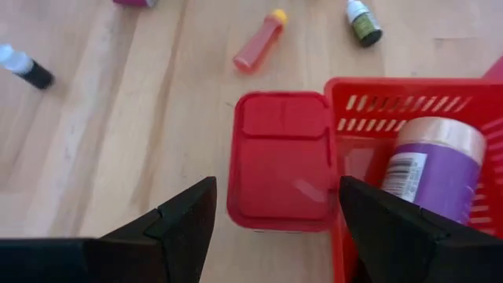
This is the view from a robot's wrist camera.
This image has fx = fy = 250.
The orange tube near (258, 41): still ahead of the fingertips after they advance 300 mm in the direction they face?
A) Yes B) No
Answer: B) No
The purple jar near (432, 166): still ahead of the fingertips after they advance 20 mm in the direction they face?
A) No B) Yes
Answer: B) Yes
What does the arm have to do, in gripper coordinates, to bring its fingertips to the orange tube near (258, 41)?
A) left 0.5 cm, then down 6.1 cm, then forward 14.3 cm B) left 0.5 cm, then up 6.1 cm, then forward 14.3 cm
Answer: B) left 0.5 cm, then up 6.1 cm, then forward 14.3 cm
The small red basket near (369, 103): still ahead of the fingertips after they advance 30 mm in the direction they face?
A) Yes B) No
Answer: A) Yes
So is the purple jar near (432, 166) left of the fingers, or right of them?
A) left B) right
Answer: B) right
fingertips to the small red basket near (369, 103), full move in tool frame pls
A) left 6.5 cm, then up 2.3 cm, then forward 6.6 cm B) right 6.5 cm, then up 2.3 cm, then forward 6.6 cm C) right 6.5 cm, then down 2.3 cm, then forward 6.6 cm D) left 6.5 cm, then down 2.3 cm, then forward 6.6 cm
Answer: B) right 6.5 cm, then up 2.3 cm, then forward 6.6 cm
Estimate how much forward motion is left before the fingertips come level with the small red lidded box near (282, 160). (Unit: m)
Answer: 0.008 m
